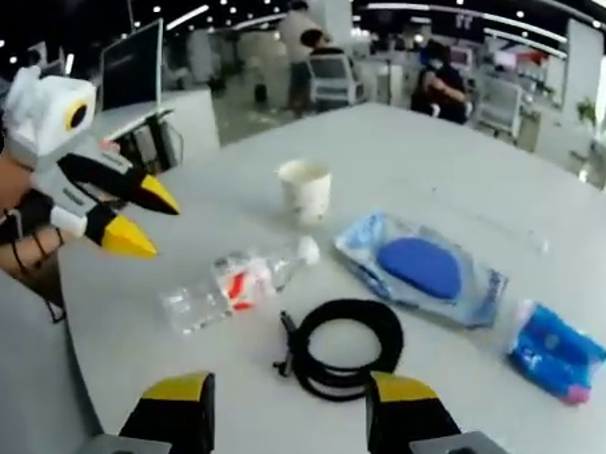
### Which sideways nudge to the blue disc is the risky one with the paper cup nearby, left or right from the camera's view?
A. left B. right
A

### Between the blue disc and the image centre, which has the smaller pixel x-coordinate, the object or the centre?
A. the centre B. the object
A

